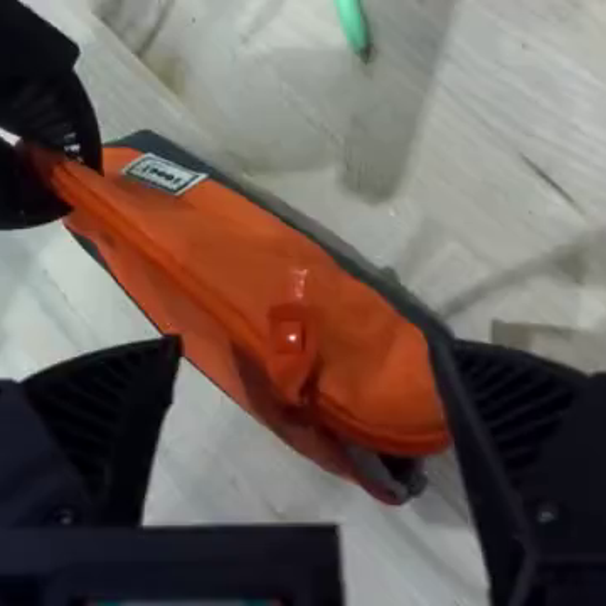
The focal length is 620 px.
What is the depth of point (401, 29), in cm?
28.3
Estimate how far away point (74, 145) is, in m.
0.255
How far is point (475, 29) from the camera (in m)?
0.270
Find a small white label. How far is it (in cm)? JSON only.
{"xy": [152, 169], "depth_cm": 28.9}
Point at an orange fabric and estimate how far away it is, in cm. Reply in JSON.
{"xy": [302, 342], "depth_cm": 20.8}
